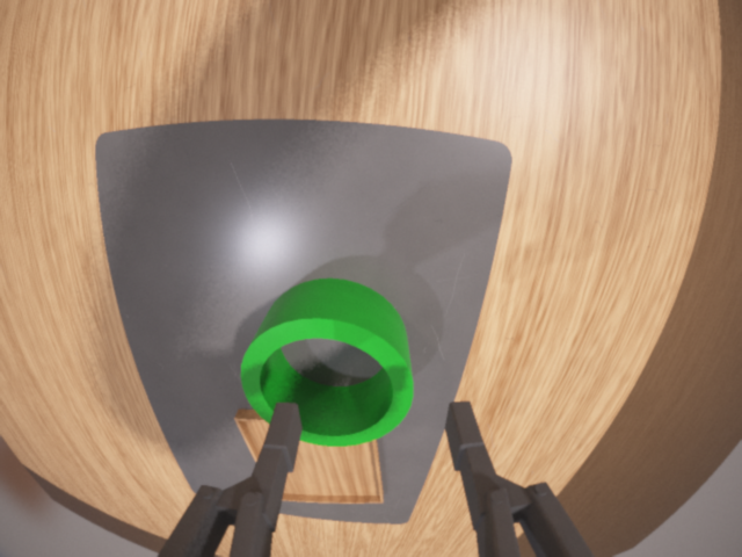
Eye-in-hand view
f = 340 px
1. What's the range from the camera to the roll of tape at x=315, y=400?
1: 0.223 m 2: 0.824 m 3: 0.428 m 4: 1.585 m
1: 0.223 m
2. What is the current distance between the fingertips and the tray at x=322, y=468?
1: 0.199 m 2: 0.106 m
1: 0.199 m
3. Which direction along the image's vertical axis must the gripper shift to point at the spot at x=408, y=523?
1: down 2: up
1: down
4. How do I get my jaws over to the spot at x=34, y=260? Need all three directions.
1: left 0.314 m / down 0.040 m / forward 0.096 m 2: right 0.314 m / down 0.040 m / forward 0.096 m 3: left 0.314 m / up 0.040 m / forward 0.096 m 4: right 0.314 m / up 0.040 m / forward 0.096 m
3: left 0.314 m / up 0.040 m / forward 0.096 m
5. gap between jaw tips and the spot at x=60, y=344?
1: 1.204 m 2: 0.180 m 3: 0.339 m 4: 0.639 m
3: 0.339 m
